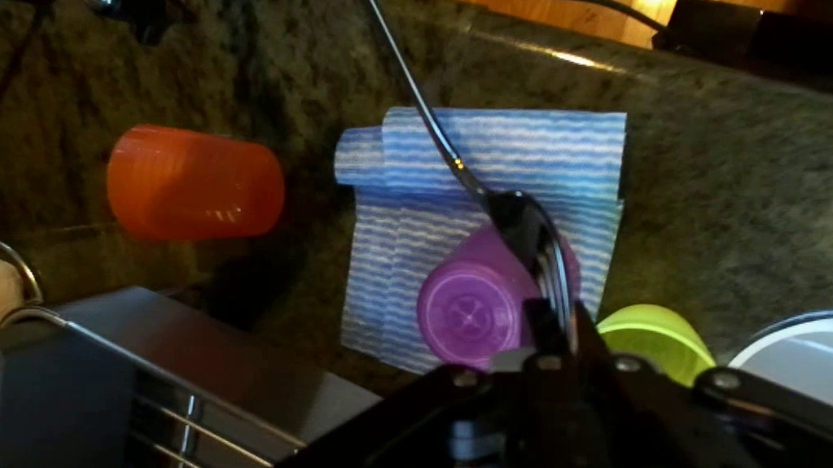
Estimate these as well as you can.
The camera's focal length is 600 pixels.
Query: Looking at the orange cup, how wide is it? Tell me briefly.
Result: Probably around 6.8 centimetres.
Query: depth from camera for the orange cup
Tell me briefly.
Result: Approximately 35.7 centimetres.
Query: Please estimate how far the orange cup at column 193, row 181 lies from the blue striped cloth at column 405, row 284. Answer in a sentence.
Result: They're about 14.1 centimetres apart.
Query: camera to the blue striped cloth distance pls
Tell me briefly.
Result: Depth: 37.6 centimetres.
